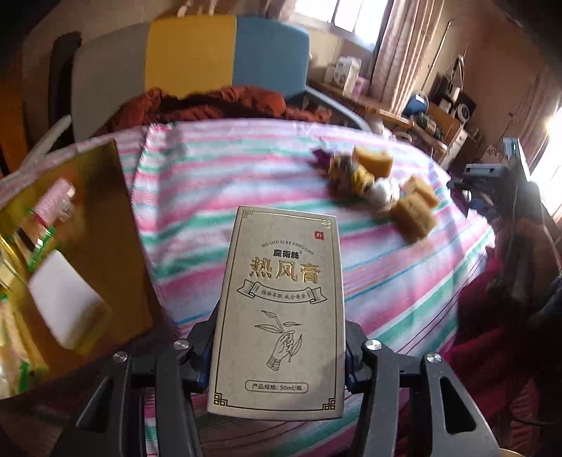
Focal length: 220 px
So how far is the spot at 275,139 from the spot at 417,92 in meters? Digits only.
2.014
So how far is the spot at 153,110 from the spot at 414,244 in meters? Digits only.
0.675
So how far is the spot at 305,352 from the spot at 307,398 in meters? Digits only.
0.020
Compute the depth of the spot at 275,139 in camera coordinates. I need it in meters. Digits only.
0.378
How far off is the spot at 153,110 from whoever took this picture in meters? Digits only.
0.435
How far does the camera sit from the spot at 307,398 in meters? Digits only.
0.066
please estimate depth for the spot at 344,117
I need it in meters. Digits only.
0.723
